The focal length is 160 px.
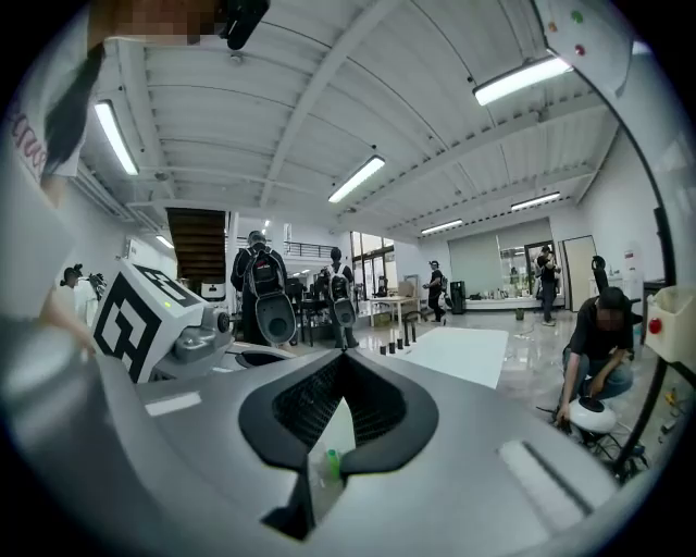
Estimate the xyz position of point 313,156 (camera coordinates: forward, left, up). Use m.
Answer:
(1.878, 0.468, 1.570)

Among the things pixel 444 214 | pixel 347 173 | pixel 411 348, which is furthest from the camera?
pixel 444 214

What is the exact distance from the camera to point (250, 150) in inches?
62.31

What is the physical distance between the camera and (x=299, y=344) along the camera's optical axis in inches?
113.82

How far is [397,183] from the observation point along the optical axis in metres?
2.44

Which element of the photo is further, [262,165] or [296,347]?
[296,347]

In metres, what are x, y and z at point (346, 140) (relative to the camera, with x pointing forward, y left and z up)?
(1.664, 0.033, 1.616)

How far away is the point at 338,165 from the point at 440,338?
8.111 ft

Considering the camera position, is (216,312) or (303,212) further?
(303,212)

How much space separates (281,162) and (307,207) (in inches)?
59.32

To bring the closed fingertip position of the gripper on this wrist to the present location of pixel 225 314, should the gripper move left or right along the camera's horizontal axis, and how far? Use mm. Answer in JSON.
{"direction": "left", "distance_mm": 101}

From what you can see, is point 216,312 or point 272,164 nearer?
point 216,312

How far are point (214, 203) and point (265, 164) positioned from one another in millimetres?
1219

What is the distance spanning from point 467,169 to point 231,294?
4.59 meters

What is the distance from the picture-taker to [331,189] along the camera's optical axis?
8.912 feet

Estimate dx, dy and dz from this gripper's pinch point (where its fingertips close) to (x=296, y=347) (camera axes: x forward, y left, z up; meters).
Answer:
(2.629, 0.942, -1.266)

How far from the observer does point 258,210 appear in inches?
105.98

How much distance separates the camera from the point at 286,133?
4.299 ft

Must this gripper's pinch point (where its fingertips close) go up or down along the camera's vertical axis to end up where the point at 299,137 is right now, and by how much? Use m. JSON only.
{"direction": "up", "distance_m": 1.656}

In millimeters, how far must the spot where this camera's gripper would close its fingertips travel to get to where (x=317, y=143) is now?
2303

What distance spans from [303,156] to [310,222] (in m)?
1.59

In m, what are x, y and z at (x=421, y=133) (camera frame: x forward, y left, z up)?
(1.500, -0.861, 1.681)

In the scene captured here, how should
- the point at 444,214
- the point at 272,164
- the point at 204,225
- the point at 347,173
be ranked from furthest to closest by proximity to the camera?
the point at 444,214 > the point at 204,225 > the point at 347,173 > the point at 272,164

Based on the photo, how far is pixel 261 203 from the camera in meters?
2.61

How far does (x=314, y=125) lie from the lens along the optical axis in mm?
1409

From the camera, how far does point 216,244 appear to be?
2.98 m

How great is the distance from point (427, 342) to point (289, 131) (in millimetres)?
2376
